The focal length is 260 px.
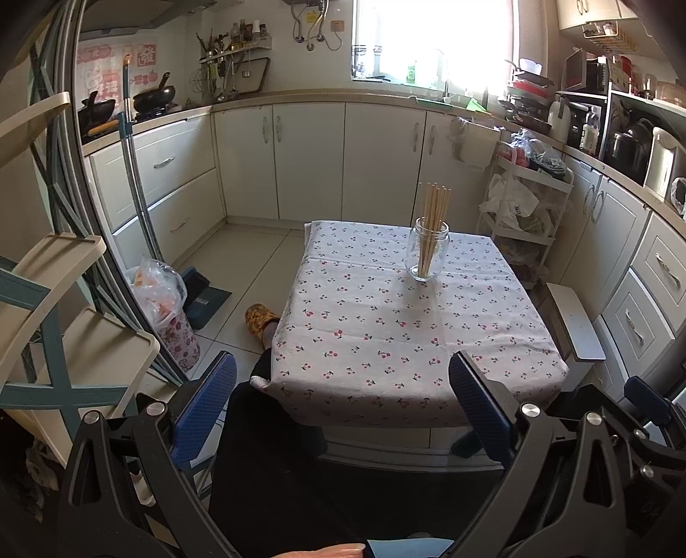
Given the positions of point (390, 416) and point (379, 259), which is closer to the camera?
point (390, 416)

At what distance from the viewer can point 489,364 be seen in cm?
36.8

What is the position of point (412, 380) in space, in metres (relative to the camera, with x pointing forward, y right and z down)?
(0.353, 0.102, 0.146)

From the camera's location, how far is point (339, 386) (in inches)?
13.49

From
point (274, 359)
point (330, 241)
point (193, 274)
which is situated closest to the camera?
point (274, 359)

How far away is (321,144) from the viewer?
118.3 cm

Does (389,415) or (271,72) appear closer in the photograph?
(389,415)

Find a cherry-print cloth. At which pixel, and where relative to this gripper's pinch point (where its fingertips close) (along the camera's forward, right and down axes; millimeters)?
(386, 326), offset (310, 77, 45)

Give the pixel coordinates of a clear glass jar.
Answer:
[428, 253]

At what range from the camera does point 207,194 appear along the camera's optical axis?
1.321 meters

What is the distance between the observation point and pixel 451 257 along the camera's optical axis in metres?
0.619

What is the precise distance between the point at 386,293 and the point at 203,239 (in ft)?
4.179

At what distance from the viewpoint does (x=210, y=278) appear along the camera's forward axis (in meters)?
1.188

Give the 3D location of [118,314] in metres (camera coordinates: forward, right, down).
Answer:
(0.286, -0.331, 0.053)

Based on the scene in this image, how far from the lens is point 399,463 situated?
1.952 ft

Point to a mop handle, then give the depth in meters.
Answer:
(133, 163), 0.559 meters

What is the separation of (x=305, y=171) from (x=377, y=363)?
3.821ft

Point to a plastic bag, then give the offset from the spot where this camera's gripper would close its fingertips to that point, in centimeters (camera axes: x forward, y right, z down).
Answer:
[168, 314], offset (52.1, -50.5, 6.8)

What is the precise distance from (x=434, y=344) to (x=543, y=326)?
27.0 centimetres

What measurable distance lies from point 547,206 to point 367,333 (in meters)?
1.083

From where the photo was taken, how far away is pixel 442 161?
109.9cm
